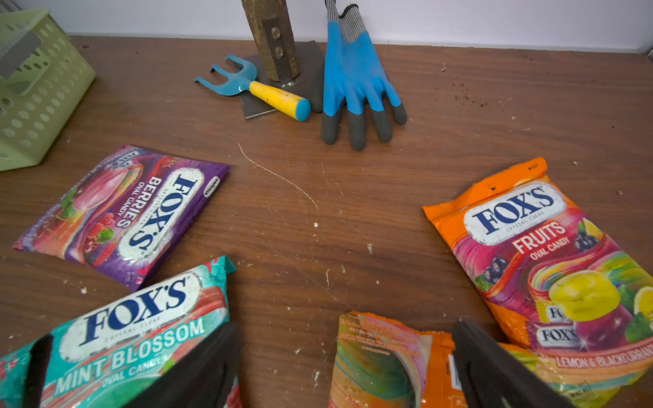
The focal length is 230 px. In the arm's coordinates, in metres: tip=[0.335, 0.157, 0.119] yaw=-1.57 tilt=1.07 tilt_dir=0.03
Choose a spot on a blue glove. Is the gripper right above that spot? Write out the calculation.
Blue glove: at (357, 81)
Going straight down, the gripper lands at: (345, 353)
Error right in the image ~ 0.021 m
Error up in the image ~ 0.294 m
Image right, in the arm's axes = (cos(yaw), sin(yaw)) = (cos(-1.57), sin(-1.57)) = (0.001, -1.000)
Image up, in the arm's axes = (-sin(yaw), cos(yaw)) = (1.000, 0.001)
Move = error right * image right + error up * image up = 0.021 * (0.001, -1.000) + 0.294 * (1.000, 0.001) = (0.294, -0.021) m
New position = tip + move = (0.335, 0.157) + (0.294, -0.021) = (0.629, 0.136) m
Length of the move = sqrt(0.294**2 + (-0.021)**2) = 0.295 m
Lined up (within 0.02 m)? 0.295 >= 0.02, so no
